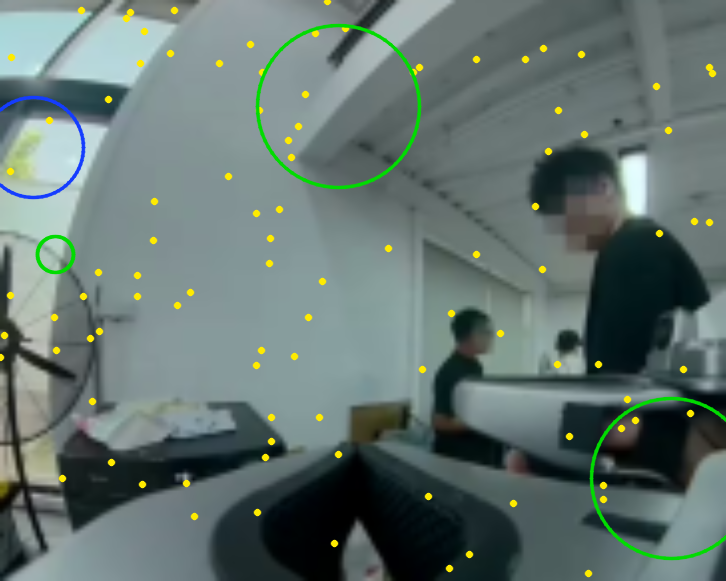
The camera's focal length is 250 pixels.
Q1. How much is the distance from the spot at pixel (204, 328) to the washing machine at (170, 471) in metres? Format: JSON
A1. {"result_m": 0.83}

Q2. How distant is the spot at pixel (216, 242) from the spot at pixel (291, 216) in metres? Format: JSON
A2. {"result_m": 0.49}

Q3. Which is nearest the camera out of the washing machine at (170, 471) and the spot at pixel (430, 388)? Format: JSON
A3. {"result": "washing machine at (170, 471)"}

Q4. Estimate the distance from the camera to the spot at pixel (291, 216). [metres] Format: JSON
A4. {"result_m": 1.52}

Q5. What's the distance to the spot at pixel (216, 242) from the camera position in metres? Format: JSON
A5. {"result_m": 1.21}

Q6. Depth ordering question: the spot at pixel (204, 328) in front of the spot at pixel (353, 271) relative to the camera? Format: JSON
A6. {"result": true}

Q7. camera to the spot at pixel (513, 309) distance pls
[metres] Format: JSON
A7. {"result_m": 4.19}

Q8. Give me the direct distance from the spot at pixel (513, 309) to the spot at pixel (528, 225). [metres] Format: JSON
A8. {"result_m": 1.82}

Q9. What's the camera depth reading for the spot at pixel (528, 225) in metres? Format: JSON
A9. {"result_m": 2.89}

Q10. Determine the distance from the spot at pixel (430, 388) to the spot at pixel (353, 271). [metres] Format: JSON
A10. {"result_m": 1.43}

